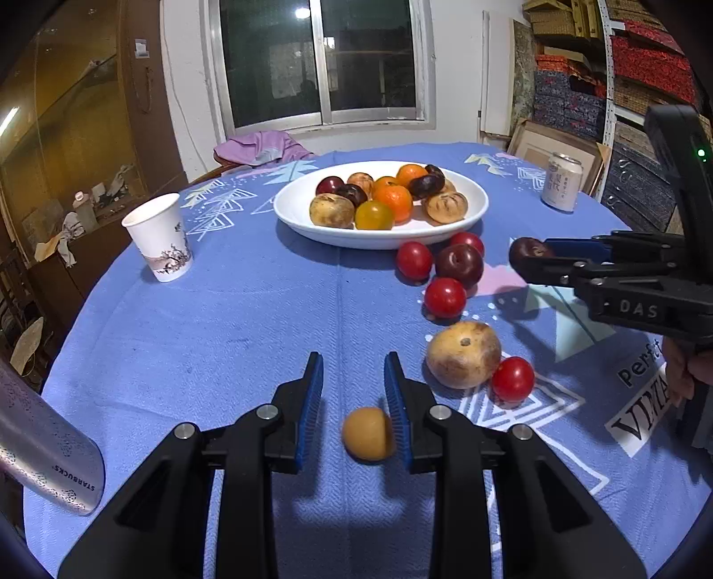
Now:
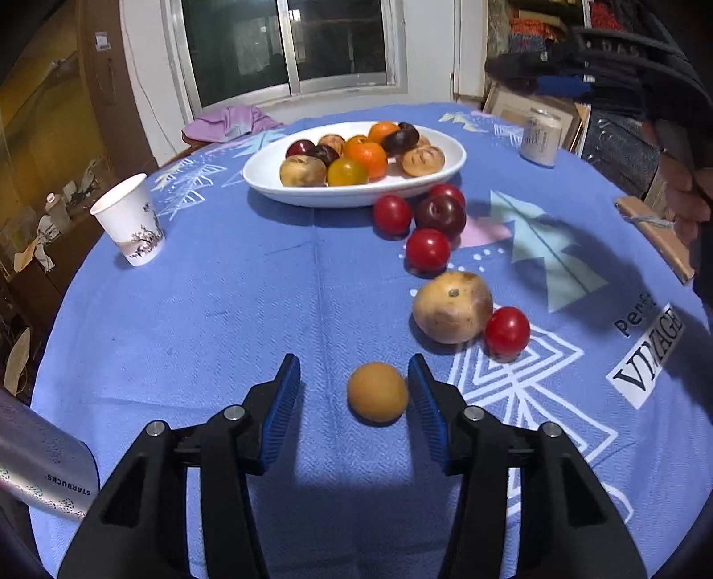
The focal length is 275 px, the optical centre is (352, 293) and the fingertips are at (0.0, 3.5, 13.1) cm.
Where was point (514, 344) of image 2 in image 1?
[519, 392]
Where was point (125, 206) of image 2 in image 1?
[157, 224]
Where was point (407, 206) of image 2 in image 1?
[429, 253]
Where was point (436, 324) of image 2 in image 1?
[446, 371]
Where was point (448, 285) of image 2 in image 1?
[460, 335]
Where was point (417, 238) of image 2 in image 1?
[436, 286]
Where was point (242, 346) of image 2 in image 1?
[261, 374]
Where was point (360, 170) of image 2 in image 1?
[386, 214]
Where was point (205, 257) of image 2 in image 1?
[230, 283]
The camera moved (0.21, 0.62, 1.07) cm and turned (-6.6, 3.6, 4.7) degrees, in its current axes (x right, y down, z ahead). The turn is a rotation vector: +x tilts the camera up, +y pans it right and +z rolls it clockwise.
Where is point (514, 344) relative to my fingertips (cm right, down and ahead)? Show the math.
In image 1: (519, 392)
Lens distortion: too large to triangulate
Estimated depth ~ 12.6 cm
Right of the camera ~ 8.7 cm
Down from the camera ~ 2.8 cm
Offset = (right, down, depth) - fingertips = (8.7, 2.8, 12.6) - (0.0, 3.5, 13.1) = (8.7, -0.7, -0.5) cm
Between the fingers? no
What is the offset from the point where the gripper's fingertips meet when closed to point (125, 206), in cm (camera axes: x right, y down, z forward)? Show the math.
In image 1: (157, 224)
Lens distortion: too large to triangulate
Estimated depth ~ 18.5 cm
Right of the camera ~ -21.7 cm
Down from the camera ~ -8.3 cm
Offset = (right, down, depth) - fingertips = (-21.7, -8.3, 18.5) - (0.0, 3.5, 13.1) = (-21.7, -11.8, 5.4) cm
Between the fingers? no
